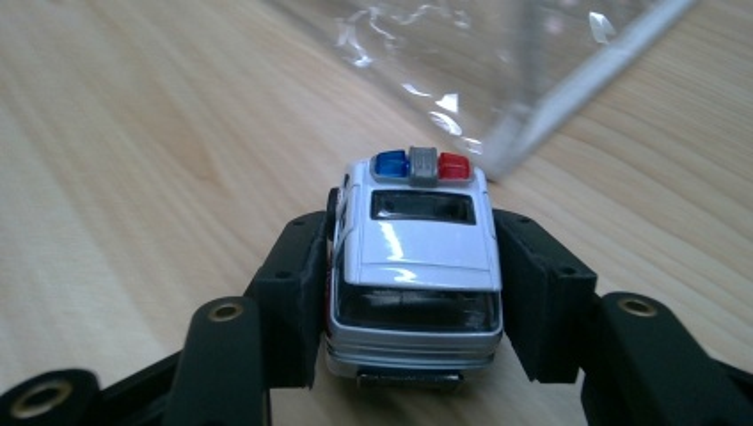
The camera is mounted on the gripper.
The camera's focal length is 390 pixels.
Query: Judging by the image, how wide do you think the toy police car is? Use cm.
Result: 3.3 cm
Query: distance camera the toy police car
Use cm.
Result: 7.3 cm
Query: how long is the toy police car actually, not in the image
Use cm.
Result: 5.0 cm
